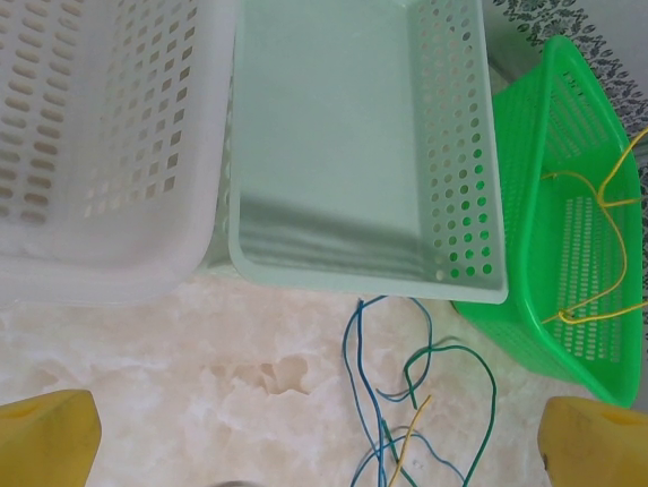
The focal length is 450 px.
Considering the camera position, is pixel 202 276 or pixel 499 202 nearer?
pixel 202 276

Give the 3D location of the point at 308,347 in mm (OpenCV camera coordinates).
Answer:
(-12, 76, 325)

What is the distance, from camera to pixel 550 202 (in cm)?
62.9

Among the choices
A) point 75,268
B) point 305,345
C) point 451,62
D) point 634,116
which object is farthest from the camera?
point 634,116

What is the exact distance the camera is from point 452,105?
41.4 cm

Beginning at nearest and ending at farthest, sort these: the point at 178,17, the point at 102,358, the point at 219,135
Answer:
the point at 219,135 → the point at 178,17 → the point at 102,358

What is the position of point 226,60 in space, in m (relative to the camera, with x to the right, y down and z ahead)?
(-0.043, -0.080, 0.195)

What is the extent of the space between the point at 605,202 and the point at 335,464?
52.1 cm

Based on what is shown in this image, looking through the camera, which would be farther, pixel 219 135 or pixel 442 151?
pixel 442 151

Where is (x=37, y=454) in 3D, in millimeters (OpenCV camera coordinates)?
(-49, 36, 74)

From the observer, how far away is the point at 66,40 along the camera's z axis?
24.8cm

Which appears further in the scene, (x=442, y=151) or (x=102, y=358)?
(x=442, y=151)

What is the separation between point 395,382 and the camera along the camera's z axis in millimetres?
377

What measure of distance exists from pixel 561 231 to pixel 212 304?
524mm

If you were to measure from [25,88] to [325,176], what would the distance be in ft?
0.682

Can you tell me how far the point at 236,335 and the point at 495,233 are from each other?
227 mm

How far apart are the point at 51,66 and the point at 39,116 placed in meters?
0.031

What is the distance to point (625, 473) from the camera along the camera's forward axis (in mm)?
70

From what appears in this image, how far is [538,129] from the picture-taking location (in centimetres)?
42.2

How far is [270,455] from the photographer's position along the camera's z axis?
290 mm

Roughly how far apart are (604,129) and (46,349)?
66.2cm

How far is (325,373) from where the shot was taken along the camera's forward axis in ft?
1.085

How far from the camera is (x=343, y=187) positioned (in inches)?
14.73
